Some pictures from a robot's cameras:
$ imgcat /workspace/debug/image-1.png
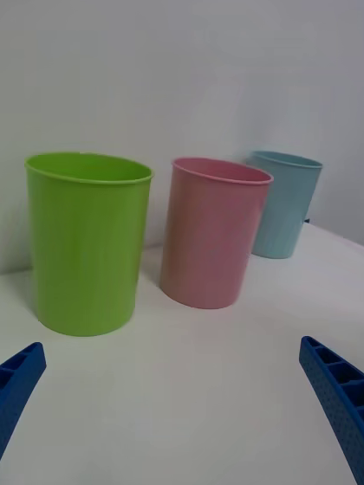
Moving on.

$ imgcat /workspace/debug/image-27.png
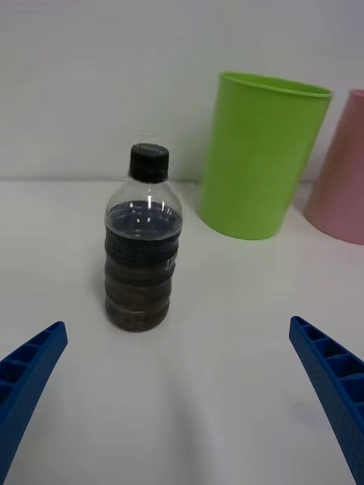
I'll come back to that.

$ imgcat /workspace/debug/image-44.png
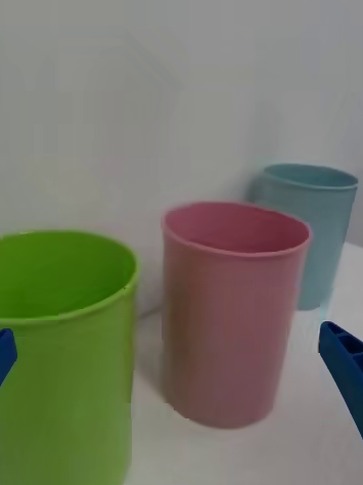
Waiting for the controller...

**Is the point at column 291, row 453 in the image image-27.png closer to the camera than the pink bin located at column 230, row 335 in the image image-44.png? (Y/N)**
Y

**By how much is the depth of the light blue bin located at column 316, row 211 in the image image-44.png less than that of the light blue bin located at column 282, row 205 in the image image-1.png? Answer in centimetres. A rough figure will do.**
12

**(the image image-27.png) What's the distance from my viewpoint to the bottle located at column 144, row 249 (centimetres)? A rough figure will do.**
24

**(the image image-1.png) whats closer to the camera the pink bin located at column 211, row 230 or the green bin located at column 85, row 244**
green bin

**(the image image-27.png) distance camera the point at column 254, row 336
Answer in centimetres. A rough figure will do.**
31

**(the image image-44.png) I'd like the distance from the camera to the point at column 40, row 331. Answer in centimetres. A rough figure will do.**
27

